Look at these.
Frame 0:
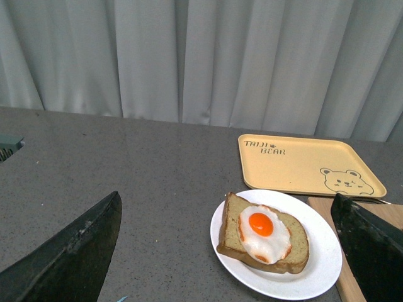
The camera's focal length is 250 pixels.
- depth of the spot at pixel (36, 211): 443 mm
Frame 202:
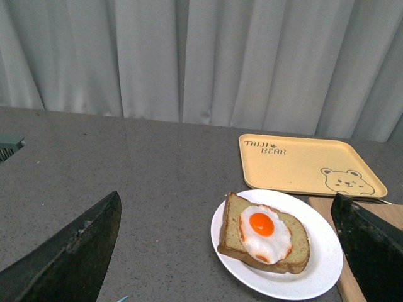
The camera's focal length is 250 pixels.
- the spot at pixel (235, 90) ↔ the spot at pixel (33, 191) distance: 535 mm
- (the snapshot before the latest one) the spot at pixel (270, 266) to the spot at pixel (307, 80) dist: 502 mm
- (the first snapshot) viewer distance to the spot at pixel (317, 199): 502 mm
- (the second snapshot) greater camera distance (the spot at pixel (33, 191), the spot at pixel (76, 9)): the spot at pixel (76, 9)
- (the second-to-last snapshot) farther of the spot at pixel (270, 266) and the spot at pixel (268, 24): the spot at pixel (268, 24)
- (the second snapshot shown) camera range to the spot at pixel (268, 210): 391 mm
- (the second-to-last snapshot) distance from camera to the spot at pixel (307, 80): 660 mm
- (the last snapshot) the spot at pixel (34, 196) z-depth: 472 mm
